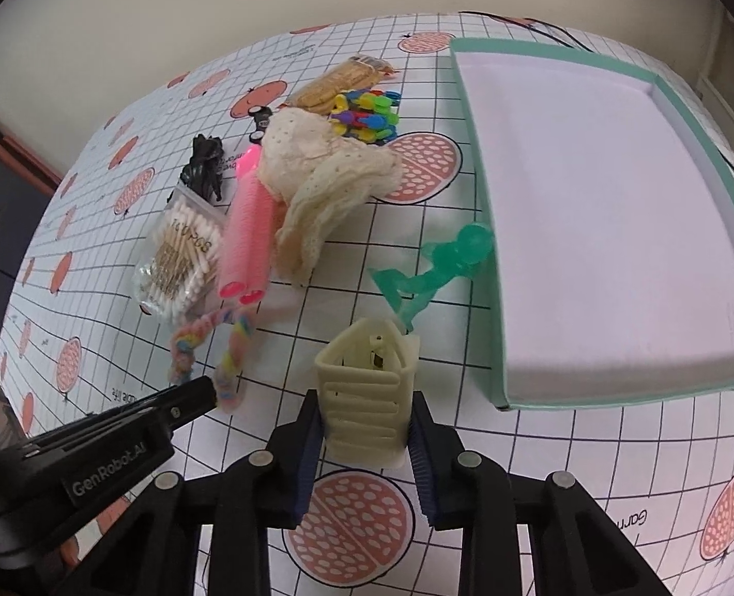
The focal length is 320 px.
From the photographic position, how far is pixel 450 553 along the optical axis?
0.107 m

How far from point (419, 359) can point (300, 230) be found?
0.084 meters

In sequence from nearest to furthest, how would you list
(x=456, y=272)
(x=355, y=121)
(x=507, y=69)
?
1. (x=456, y=272)
2. (x=355, y=121)
3. (x=507, y=69)

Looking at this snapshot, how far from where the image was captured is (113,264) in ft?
0.803

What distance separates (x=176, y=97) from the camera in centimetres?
38.5

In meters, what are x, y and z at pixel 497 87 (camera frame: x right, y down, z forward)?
(0.108, -0.176, 0.205)

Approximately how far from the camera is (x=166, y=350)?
0.185 metres

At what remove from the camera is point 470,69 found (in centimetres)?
22.1

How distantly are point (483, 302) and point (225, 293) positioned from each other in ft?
0.409

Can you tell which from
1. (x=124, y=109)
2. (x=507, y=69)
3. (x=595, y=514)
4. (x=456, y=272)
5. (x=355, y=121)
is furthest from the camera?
(x=124, y=109)

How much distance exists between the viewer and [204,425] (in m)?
0.158

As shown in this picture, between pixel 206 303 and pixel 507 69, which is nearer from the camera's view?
pixel 206 303

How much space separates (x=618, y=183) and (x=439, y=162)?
12.6 cm

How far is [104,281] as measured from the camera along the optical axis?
24.0cm

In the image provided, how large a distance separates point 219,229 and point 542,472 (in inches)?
8.54

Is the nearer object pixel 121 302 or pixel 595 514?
pixel 595 514

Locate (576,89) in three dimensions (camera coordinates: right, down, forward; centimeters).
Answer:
(18.5, -18.8, 19.0)

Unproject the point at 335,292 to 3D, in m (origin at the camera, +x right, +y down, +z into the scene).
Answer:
(-0.017, -0.003, 0.170)

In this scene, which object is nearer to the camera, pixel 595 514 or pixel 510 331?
pixel 595 514

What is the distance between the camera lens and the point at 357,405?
101mm

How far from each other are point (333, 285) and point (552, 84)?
25.7cm

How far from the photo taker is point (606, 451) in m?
0.106

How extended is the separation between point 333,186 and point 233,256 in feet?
0.195
